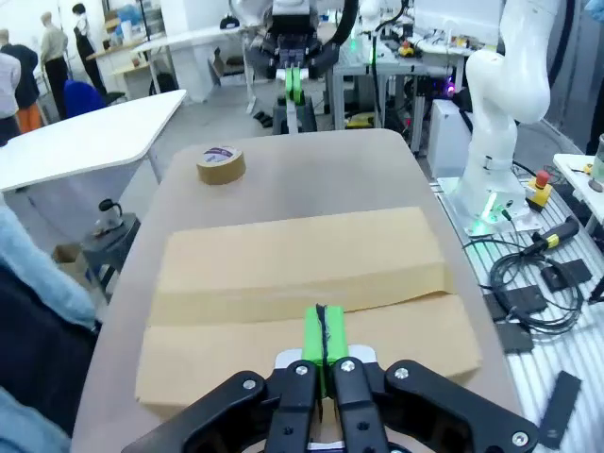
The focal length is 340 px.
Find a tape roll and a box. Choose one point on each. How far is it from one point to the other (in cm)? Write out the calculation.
Tape roll: at (222, 165), depth ≈ 70.2 cm
Box: at (302, 284), depth ≈ 38.7 cm
Gap across the image ≈ 25.9 cm
Depth gap = 70.2 - 38.7 = 31.5 cm
Total distance = sqrt(gap across the image^2 + depth gap^2) = sqrt(25.9^2 + 31.5^2) = 40.8 cm
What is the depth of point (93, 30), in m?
3.788
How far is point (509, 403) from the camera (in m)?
0.337
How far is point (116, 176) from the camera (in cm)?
253.4
